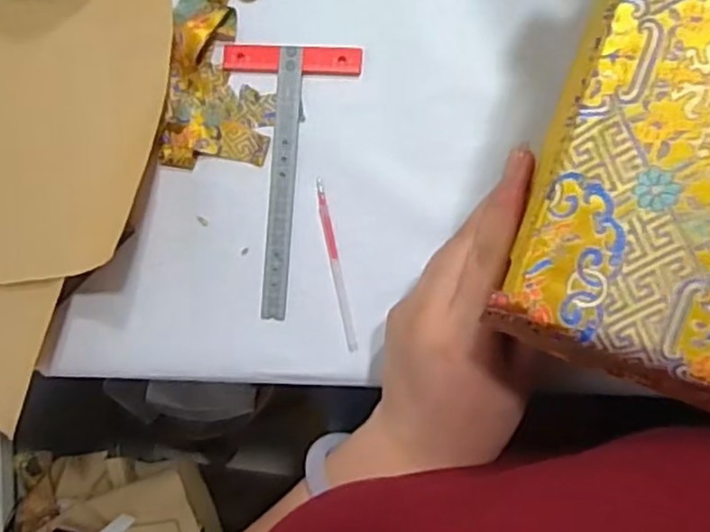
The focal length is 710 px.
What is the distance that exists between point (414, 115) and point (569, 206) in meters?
0.205

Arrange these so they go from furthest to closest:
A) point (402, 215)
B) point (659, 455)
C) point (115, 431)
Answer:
1. point (115, 431)
2. point (402, 215)
3. point (659, 455)

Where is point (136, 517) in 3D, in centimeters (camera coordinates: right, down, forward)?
(-24.8, 28.5, 80.3)

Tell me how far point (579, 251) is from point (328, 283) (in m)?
0.220

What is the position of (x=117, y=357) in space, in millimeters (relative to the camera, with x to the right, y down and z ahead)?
(-155, 60, 463)

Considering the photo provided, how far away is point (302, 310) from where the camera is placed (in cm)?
44.9

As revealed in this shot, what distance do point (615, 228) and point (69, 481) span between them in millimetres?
789

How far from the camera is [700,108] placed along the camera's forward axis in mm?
241

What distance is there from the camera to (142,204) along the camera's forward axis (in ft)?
1.528

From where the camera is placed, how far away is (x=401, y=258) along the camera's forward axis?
1.441 feet

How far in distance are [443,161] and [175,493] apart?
1.808 feet

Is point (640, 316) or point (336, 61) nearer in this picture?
point (640, 316)

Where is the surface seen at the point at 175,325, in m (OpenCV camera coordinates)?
(-0.117, 0.039, 0.461)

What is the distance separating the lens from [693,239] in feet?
0.790

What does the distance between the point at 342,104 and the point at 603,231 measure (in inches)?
9.19

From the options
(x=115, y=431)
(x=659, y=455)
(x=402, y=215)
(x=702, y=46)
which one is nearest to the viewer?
(x=702, y=46)

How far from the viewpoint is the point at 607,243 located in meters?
0.246

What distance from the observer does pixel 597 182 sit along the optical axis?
246 mm

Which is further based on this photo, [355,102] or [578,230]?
[355,102]

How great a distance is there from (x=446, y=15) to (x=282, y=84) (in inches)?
4.24

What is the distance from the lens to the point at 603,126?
245 millimetres

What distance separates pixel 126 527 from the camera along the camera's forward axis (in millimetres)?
810

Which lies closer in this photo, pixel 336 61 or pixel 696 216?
pixel 696 216
